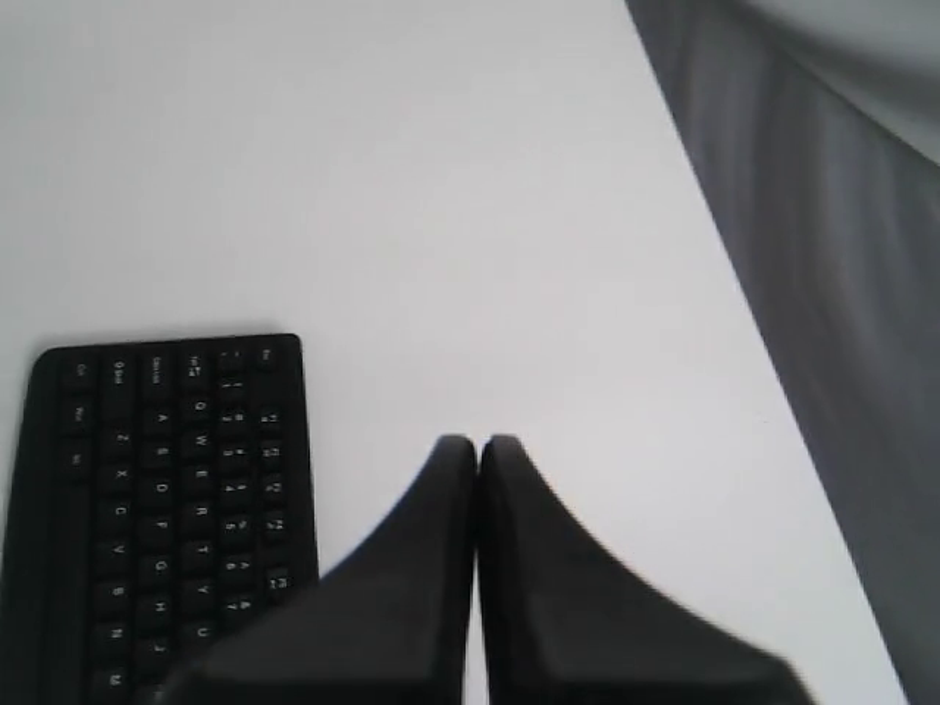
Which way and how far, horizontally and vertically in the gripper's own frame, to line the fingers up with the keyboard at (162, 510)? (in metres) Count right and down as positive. [-0.15, 0.14]
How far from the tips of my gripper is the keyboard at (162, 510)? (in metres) 0.30
